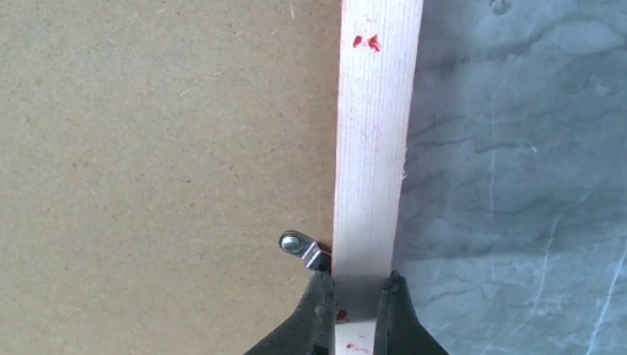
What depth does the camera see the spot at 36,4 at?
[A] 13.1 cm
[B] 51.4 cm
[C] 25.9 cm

A

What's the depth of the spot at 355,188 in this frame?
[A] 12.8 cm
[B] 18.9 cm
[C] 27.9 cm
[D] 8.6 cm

A

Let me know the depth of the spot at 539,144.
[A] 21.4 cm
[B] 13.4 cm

B

